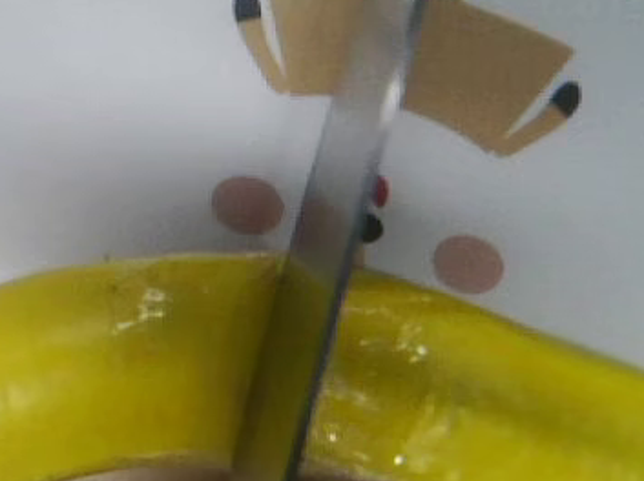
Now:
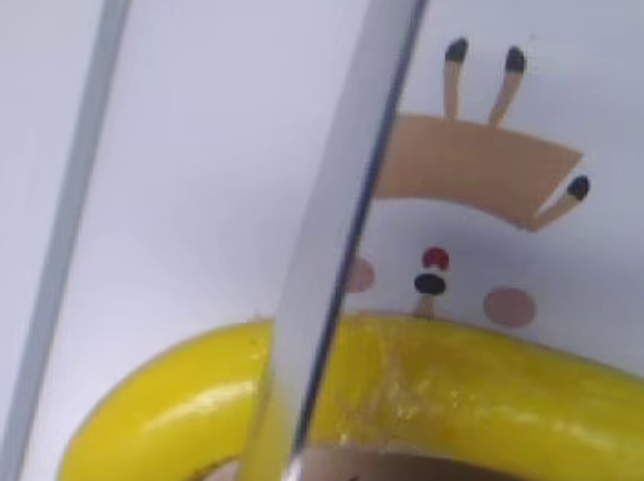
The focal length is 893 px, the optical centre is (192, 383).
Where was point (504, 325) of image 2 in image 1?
[459, 289]
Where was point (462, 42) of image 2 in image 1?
out of view
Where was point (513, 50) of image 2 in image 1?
out of view
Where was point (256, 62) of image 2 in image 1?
out of view
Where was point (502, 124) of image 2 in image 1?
out of view
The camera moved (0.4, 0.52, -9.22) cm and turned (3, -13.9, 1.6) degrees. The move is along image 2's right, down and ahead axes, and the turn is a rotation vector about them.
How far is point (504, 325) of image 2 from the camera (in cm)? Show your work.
Same point in image 1: (459, 289)
Lens distortion: small
Corrected for the turn = (459, 289) rotated by (-3, 13.9, -1.6) degrees = (714, 317)
Shift in x = 714 - 504 = 210 px
Pixels from centre = 714 - 192 = 522 px
Depth = (focal length * move right - pixels from centre * move ahead) / shift = (893 * 0.4 - 522 * (-9.22)) / 210 = (357.2 - (-4812.84)) / 210 = 5170.04 / 210 = 24.6 cm
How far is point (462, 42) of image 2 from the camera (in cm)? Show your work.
Same point in image 1: out of view, so can't triangulate
Depth ≈ 24.9 cm
